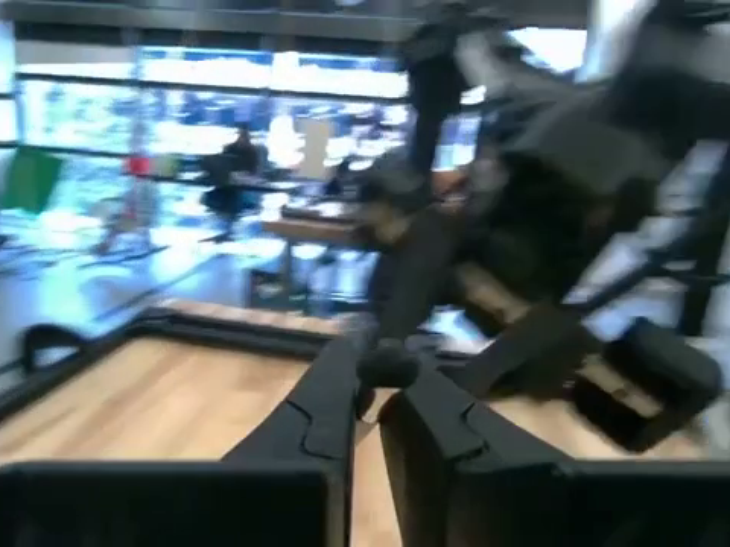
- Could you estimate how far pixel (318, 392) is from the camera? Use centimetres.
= 7.7
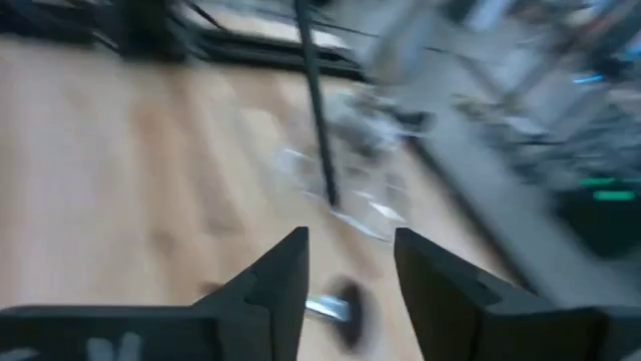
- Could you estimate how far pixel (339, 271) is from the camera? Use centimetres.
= 32.9
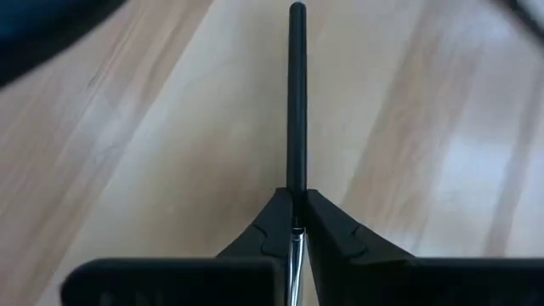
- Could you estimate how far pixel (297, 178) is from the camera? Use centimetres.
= 10.3
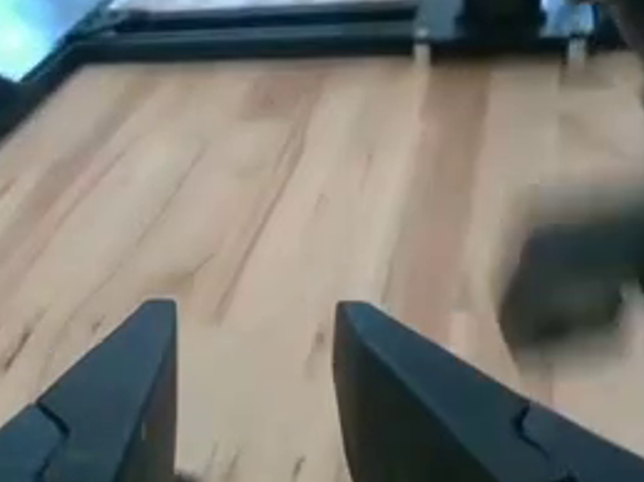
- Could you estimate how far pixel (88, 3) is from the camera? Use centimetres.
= 341.7
